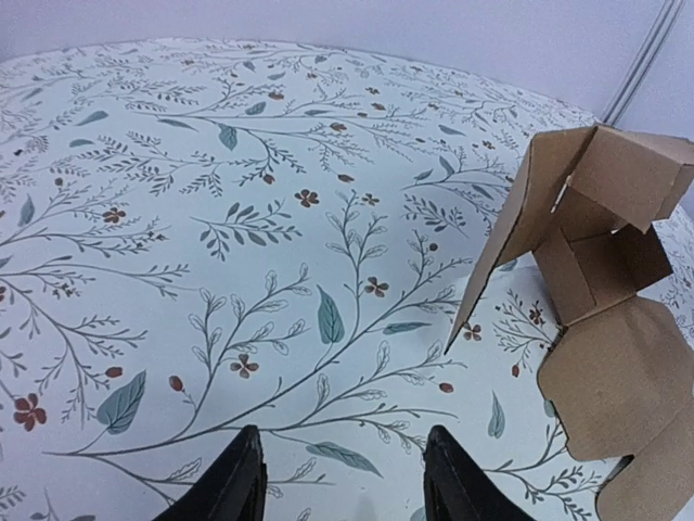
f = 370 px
How much distance lies between the surface at (x=166, y=494) and the surface at (x=457, y=436), point to point? Answer: 0.136 m
Camera-to-surface at (x=454, y=256) range? Answer: 0.244 m
depth from camera for the surface at (x=272, y=379) Answer: 0.162 m
